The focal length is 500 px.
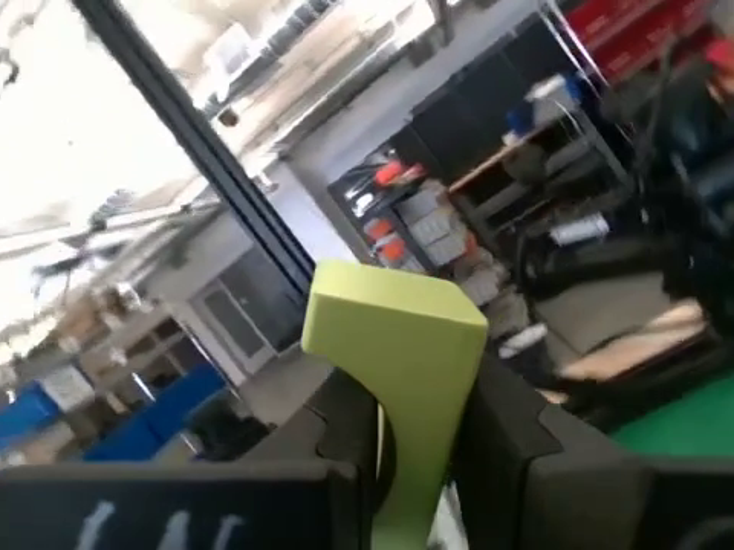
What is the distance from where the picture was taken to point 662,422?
506mm

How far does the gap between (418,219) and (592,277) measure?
1.969m

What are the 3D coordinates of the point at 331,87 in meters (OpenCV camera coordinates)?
(-0.319, -1.646, 4.349)

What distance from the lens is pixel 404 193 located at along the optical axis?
262.1cm

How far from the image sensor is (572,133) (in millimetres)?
3559

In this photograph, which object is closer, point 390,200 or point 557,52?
point 390,200

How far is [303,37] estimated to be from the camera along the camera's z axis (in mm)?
3749

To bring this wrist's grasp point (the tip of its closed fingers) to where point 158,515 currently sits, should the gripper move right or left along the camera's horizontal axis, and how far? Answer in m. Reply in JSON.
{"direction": "left", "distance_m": 0.023}

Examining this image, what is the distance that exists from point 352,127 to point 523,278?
4.102 m

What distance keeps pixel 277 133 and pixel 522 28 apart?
223.5cm

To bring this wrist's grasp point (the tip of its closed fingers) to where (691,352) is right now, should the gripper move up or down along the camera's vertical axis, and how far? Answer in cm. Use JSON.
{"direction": "down", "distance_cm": 6.4}

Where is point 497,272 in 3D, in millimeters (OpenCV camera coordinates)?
(725, -12, 2778)

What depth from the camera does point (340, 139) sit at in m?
4.616

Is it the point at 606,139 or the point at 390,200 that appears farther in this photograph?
the point at 606,139

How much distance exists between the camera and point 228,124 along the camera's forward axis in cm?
420.6

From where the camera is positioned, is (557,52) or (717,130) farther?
(557,52)

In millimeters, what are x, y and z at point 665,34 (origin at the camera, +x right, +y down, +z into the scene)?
(2000, -1613, 3351)

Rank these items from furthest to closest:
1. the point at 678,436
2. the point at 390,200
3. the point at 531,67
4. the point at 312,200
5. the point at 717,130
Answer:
1. the point at 312,200
2. the point at 531,67
3. the point at 390,200
4. the point at 678,436
5. the point at 717,130

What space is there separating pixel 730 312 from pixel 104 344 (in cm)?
344.9

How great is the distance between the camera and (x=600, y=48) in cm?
352.7

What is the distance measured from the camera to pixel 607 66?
3.526 metres

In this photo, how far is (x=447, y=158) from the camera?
13.853 feet

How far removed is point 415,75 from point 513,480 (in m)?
4.613

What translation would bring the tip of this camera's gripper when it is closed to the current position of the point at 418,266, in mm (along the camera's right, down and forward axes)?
(253, -62, 2441)

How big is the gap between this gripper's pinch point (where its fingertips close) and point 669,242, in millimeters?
486

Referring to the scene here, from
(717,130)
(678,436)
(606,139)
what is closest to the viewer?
(717,130)
